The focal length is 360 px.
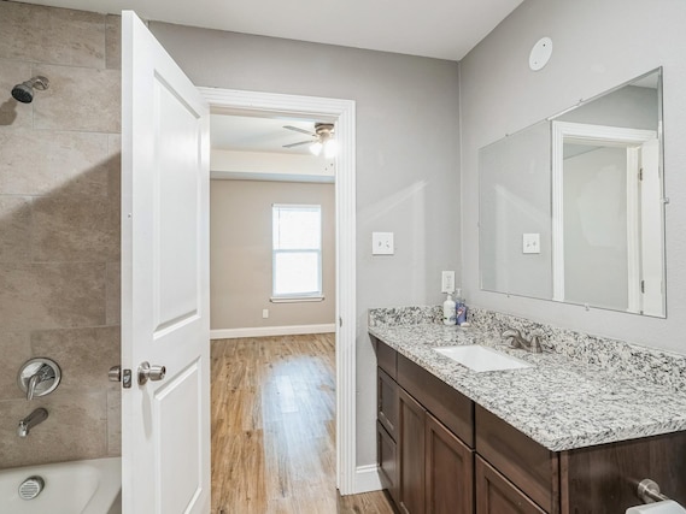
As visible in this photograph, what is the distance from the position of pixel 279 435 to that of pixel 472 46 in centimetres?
280

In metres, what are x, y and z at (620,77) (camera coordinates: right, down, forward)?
(0.95, -0.62, 1.23)

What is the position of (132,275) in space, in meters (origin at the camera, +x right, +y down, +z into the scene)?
(-0.64, 0.05, 1.07)

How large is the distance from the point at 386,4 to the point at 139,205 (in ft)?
4.55

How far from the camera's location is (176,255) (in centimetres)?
142

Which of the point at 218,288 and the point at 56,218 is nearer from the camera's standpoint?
the point at 56,218

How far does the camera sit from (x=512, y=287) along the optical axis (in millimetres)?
1744

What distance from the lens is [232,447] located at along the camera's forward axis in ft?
7.92

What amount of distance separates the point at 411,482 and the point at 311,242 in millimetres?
4366

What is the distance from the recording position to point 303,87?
1.90 metres

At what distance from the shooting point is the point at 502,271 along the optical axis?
1.82 metres

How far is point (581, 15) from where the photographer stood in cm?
137

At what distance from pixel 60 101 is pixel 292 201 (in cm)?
397

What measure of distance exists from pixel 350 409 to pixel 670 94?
1.84 meters

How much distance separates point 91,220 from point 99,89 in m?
0.61

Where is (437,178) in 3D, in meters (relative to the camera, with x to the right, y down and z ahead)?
(0.55, -0.46, 2.09)

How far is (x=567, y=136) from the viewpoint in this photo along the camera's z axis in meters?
1.45

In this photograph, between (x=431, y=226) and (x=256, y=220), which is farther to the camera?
(x=256, y=220)

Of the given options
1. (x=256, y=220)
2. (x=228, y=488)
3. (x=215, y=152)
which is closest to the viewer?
(x=228, y=488)

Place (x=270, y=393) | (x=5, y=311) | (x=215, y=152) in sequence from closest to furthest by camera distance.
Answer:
(x=5, y=311) → (x=270, y=393) → (x=215, y=152)

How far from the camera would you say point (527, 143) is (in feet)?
5.43

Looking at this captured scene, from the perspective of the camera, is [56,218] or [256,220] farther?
[256,220]

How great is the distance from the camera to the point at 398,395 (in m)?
1.67
